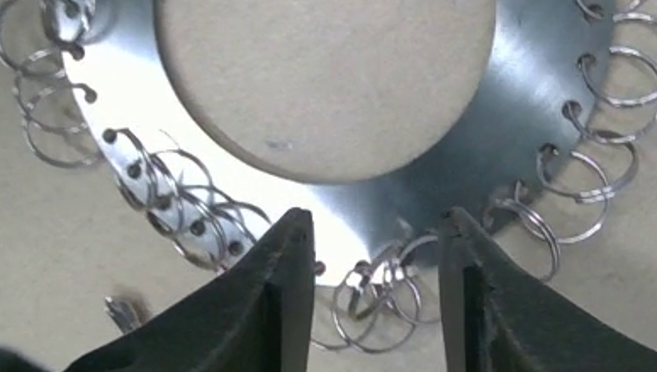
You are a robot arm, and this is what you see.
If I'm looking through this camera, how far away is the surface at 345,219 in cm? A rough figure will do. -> Estimated at 19 cm.
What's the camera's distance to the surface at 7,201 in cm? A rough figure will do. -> Maybe 22 cm.
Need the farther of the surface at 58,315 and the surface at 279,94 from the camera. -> The surface at 58,315.
